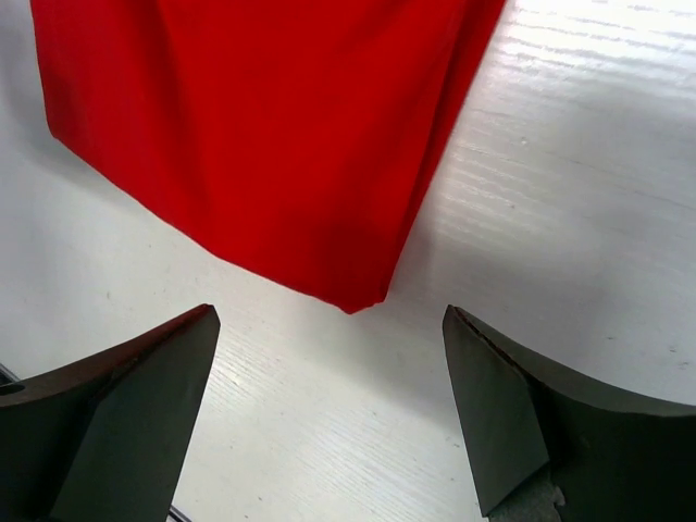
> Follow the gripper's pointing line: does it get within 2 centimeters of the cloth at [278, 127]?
no
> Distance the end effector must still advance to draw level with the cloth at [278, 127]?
Something like 7.8 centimeters.
